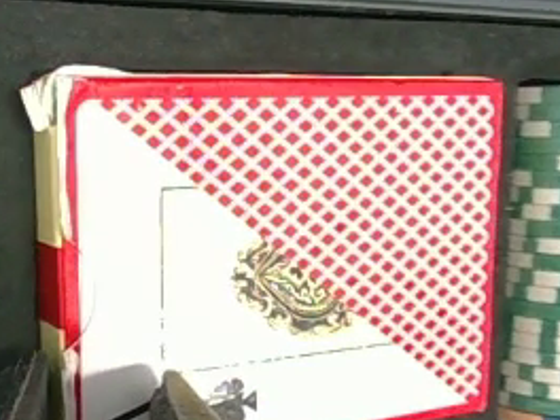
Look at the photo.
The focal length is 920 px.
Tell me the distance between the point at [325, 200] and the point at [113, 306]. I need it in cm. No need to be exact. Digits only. 4
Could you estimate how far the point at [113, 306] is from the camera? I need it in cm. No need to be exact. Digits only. 14
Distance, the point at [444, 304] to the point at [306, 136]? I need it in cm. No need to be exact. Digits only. 5
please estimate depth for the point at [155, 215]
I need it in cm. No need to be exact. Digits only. 14
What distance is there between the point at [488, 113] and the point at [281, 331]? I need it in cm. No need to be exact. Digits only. 6
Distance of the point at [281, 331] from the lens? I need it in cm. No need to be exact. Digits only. 16
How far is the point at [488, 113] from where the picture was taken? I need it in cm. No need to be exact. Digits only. 18
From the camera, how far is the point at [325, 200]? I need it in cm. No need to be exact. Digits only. 16
